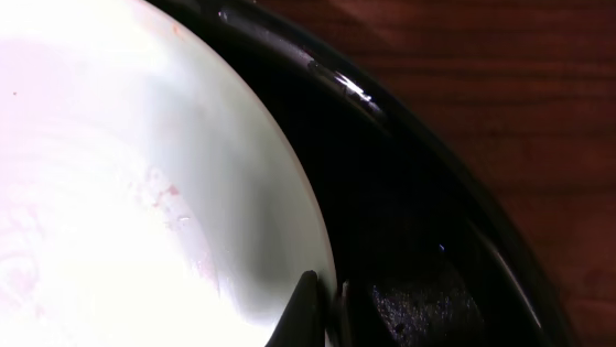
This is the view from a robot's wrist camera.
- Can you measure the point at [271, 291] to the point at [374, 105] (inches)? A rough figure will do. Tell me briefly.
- My estimate is 2 inches.
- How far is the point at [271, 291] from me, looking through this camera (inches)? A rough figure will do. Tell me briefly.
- Maybe 4 inches.
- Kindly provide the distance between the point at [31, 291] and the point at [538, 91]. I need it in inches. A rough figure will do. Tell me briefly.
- Around 6 inches, point to point.
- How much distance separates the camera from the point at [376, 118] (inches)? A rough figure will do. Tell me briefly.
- 4 inches.
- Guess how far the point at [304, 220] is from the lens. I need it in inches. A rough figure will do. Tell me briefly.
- Approximately 4 inches.
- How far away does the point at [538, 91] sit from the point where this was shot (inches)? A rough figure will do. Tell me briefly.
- 4 inches, roughly.
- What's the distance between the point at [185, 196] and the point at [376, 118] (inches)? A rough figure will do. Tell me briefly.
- Just about 2 inches.
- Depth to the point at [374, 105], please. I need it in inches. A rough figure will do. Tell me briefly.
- Close to 3 inches.
